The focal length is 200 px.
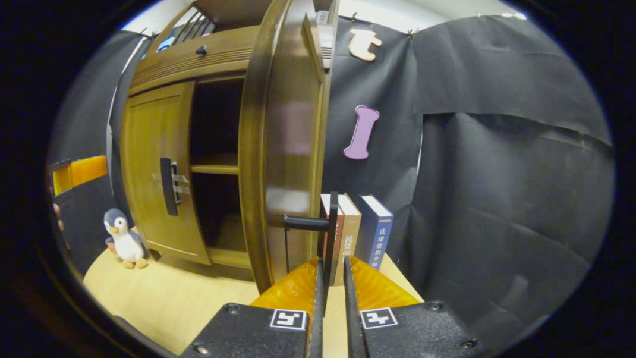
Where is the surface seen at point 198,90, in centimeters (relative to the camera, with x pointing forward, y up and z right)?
(35.3, 24.6, -29.7)

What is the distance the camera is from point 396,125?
1012 millimetres

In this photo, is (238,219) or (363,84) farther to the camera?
(363,84)

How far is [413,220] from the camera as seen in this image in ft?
3.471

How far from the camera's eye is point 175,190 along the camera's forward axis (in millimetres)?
346

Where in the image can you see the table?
(186,304)

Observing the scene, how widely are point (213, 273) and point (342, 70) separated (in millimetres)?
1209

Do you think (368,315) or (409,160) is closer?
(368,315)

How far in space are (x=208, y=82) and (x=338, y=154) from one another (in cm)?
80.5

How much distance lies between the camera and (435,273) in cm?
73.9

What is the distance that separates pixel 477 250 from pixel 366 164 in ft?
2.540

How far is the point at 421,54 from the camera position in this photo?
82.2cm

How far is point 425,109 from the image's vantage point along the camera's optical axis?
0.872 meters

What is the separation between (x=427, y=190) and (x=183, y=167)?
42.63 inches

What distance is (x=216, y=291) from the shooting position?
1.368 ft

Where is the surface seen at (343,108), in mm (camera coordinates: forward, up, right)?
(959, 432, 134)

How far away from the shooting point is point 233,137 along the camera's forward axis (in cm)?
63.0

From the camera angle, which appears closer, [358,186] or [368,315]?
[368,315]

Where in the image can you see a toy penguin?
[122,239]
